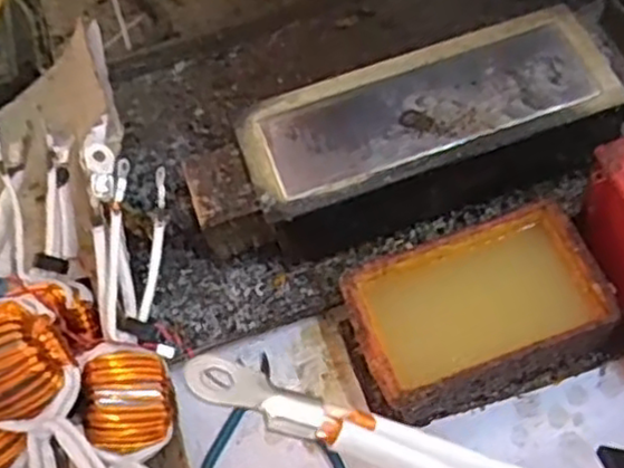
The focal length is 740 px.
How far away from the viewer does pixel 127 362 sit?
638 mm

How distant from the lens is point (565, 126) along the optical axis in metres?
0.679

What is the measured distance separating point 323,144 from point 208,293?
17.7cm

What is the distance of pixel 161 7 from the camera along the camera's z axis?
1.015 m

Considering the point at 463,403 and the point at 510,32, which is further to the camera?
the point at 510,32

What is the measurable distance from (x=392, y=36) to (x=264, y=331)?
1.331ft

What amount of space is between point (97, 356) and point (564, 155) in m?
0.460

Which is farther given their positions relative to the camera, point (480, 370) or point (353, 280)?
point (353, 280)

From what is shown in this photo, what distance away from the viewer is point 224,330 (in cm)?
70.6

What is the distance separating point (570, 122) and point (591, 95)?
35mm

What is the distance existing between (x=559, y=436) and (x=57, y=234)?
0.482 metres

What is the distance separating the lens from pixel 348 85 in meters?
0.754

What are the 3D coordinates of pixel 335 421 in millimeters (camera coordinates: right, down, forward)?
(8, 67, 262)

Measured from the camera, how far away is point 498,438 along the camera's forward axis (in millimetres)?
590

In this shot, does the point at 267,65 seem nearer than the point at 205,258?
No

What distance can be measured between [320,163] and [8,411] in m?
0.323

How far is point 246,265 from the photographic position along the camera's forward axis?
746 mm

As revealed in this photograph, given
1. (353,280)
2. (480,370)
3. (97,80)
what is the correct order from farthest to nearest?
(97,80), (353,280), (480,370)

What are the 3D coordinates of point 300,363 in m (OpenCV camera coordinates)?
(-0.009, 0.118, 0.673)

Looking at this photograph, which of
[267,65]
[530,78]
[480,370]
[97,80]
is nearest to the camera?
[480,370]

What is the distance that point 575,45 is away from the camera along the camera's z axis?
0.724 meters

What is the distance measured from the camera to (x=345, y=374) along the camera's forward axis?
656 millimetres

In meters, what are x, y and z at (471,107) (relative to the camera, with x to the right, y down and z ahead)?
(0.149, -0.114, 0.698)
